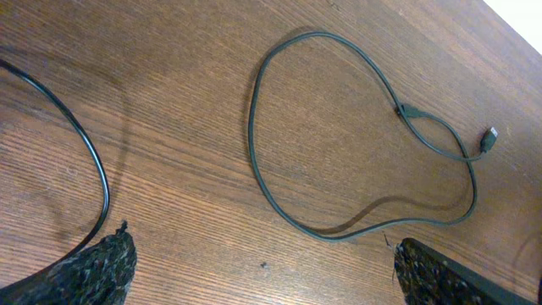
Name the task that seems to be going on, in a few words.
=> Handling a cable.
my fingertips and the spot at 489,138: how far apart? Report lengths in inches. Format: JSON
=> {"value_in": 15.8}
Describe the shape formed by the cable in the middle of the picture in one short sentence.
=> It curves round into a large, uneven loop.
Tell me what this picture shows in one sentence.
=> A thin dark cable lies curled on a brown wood-grain surface, with another dark cable curving along the left side and dark gripper tips at the bottom edge.
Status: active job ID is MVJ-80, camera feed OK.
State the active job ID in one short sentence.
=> The active job ID is MVJ-80.
